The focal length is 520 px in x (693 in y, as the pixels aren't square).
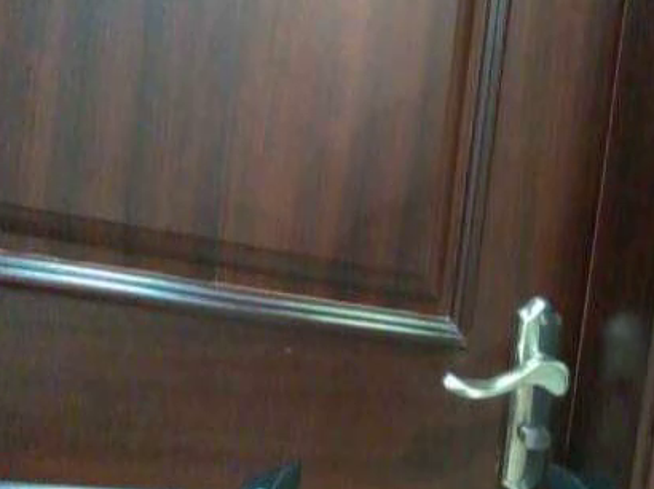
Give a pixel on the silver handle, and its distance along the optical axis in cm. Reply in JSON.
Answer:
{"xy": [520, 403], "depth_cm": 45.1}

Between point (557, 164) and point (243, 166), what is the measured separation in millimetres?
282

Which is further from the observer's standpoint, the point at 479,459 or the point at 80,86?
the point at 479,459

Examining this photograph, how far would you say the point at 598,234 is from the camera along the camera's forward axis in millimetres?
450

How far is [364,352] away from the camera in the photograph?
45.3 cm

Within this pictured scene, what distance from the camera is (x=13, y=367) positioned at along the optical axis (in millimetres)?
435

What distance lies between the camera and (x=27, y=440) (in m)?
0.44

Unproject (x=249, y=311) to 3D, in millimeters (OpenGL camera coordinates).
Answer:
(-63, -43, -446)

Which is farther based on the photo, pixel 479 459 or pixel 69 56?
pixel 479 459

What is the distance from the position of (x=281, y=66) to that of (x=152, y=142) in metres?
0.11

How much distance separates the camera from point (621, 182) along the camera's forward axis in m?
0.43

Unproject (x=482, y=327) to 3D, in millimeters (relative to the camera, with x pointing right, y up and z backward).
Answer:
(145, -57, -460)

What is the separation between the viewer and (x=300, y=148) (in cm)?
44.7

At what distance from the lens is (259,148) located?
0.45 m

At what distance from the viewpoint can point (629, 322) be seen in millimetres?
404

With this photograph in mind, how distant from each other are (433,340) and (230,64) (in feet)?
0.80

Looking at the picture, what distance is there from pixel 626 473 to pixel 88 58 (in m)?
0.50
